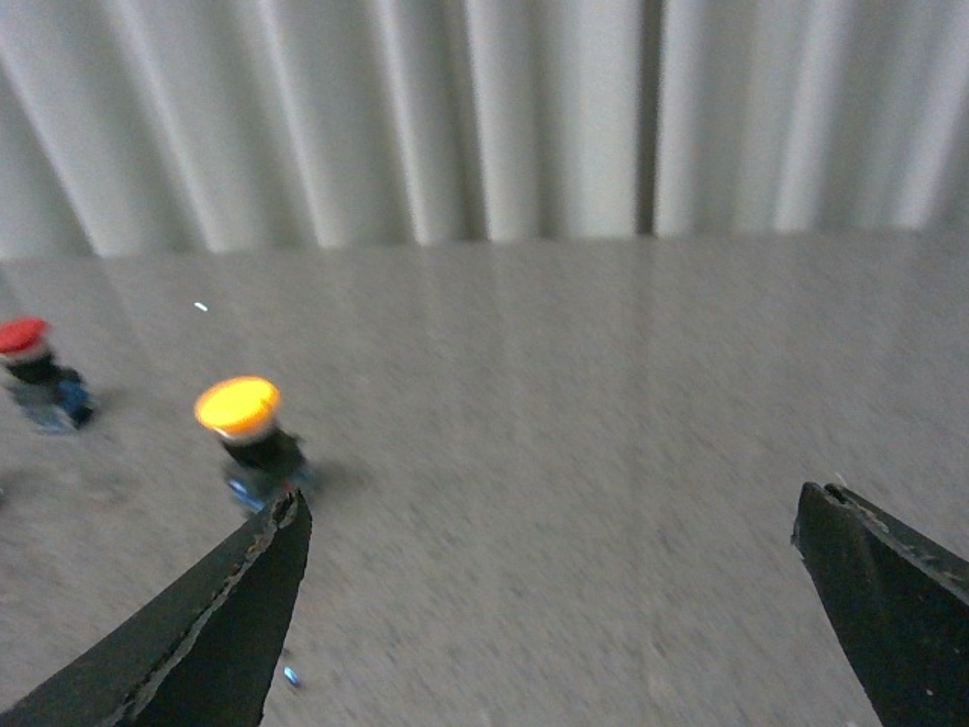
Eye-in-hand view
- If the next step is grabbing the yellow button @ column 236, row 408, which way, left or right in the camera image, should the gripper head?
- Left
- If the yellow button @ column 236, row 408 slid steadily leftward across the picture while the red-capped button @ column 21, row 333 stayed put, would their side-to-side gap shrink at first?
- Yes
- To blur out the red-capped button @ column 21, row 333 for privacy, which half of the image can stay sharp, right or left?
- Right
